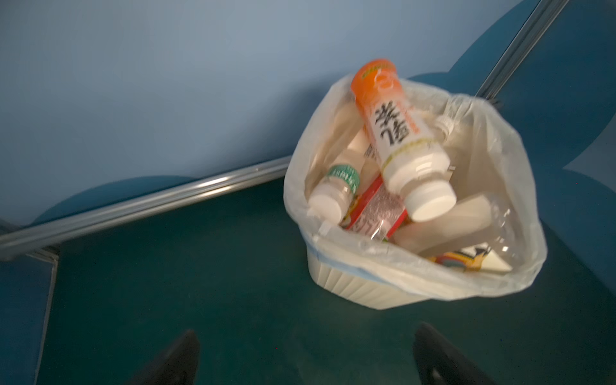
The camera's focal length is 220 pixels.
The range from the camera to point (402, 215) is 262 millimetres.
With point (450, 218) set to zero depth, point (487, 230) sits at -30 millimetres.
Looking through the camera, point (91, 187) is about 427 millimetres away.
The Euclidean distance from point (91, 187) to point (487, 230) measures 644 millimetres.
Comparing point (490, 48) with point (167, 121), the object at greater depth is point (490, 48).
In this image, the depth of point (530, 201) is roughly 227 millimetres.
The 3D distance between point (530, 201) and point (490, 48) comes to 462 millimetres.
